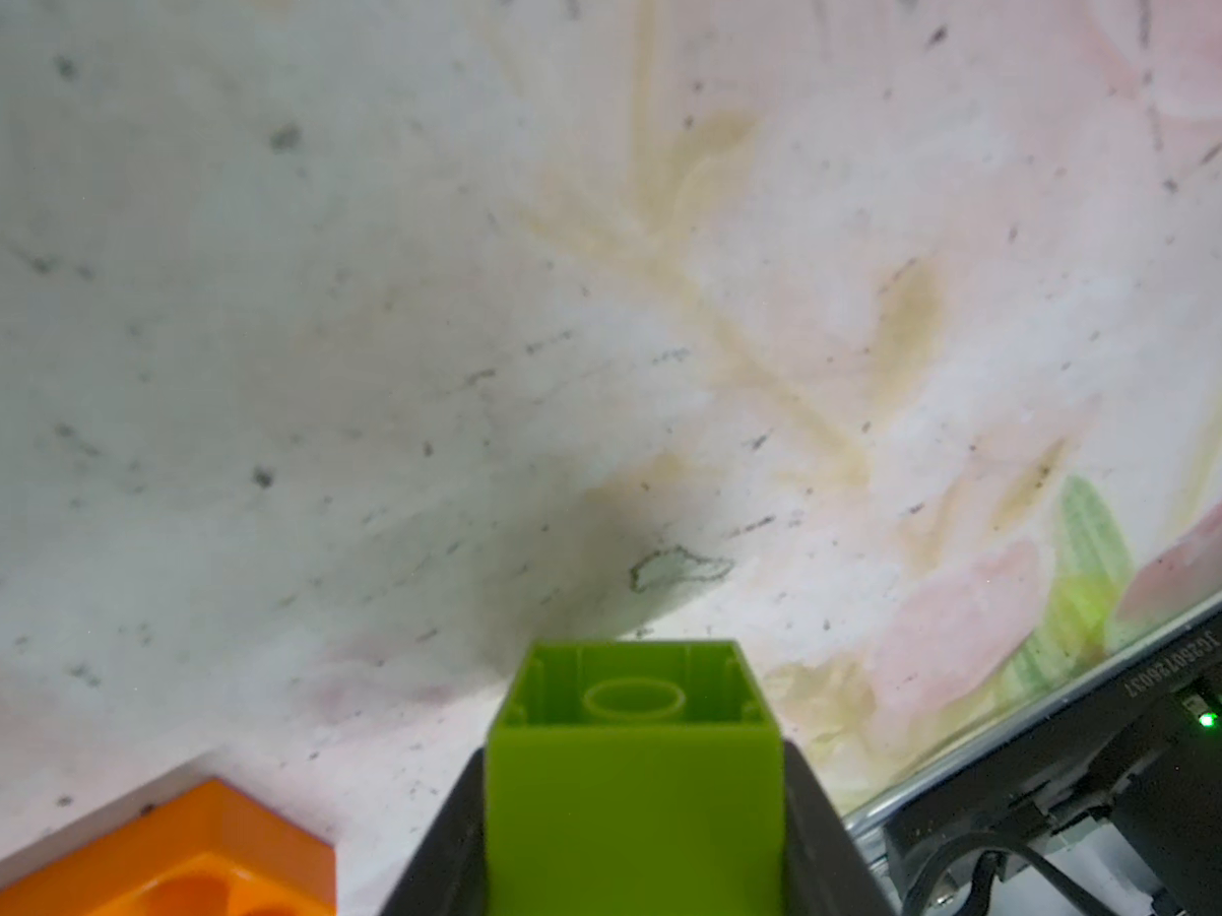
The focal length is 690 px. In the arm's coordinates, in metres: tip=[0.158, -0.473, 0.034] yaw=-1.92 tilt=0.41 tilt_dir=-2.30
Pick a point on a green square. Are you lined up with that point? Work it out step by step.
Green square: pixel (635, 809)
Spot straight below the gripper: (631, 784)
Error right in the image ≈ -0.005 m
Error up in the image ≈ 0.022 m (measured parallel to the ground, though from here the point appears below the landing spot)
Image right, in the arm's axes = (cos(yaw), sin(yaw)) = (cos(-1.92), sin(-1.92)) = (-0.342, -0.940)
Image up, in the arm's axes = (-sin(yaw), cos(yaw)) = (0.940, -0.342)
Move = error right * image right + error up * image up = -0.005 * (-0.342, -0.940) + 0.022 * (0.940, -0.342) = (0.022, -0.003) m
New position = tip + move = (0.158, -0.473) + (0.022, -0.003) = (0.180, -0.476) m
Length of the move = sqrt(0.022^2 + (-0.003)^2) = 0.022 m
Lined up (within 0.02 m)? 0.022 >= 0.02, so no
